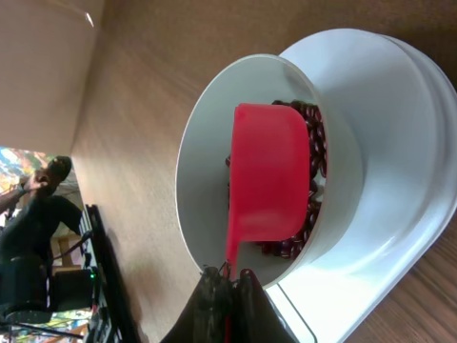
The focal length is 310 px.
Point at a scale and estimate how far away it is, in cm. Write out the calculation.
Position in the image: (384, 86)
Opposite edges: (362, 320), (378, 34)
Size in the image = sqrt((378 - 362)^2 + (320 - 34)^2) = 286 px
Physical size ≈ 15.0 cm
Depth = focal length * physical size / size in the image = 310 * 15.0 / 286 = 16.3 cm
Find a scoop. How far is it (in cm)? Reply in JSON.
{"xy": [269, 148], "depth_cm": 10.1}
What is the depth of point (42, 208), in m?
1.601
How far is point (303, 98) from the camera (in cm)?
17.8
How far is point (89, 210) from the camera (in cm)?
64.6
